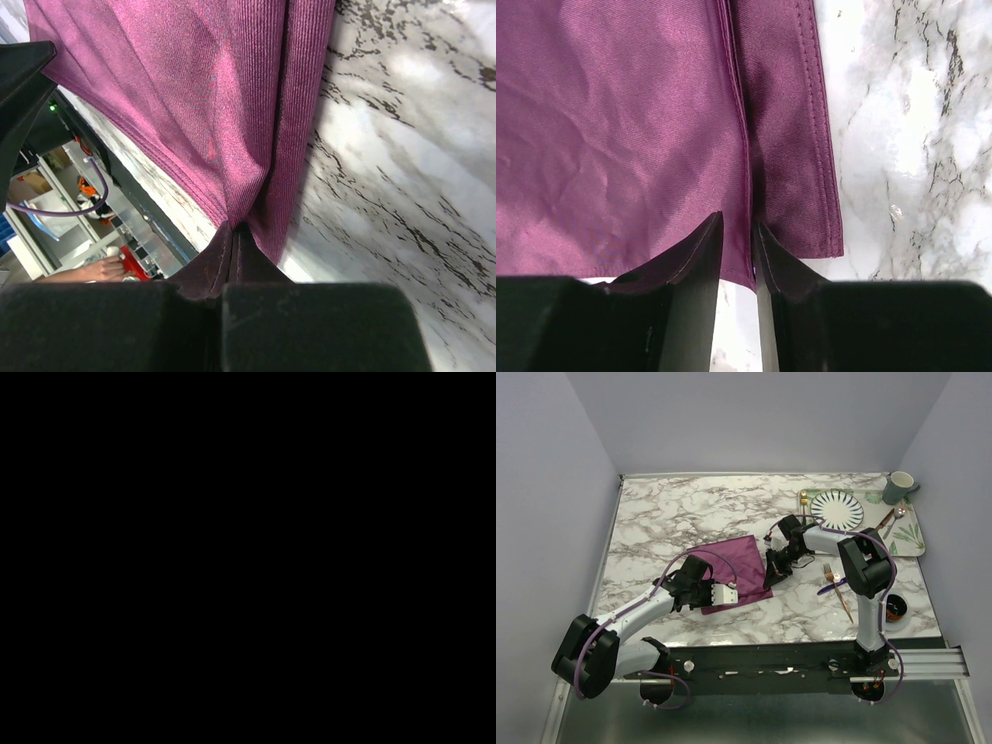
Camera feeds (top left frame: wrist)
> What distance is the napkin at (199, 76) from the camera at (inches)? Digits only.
4.4
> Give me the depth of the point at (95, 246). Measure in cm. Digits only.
201.4
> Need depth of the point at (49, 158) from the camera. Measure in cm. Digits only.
237.7
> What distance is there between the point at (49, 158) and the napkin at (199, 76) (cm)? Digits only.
273.8
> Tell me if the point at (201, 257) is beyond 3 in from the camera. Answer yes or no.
yes
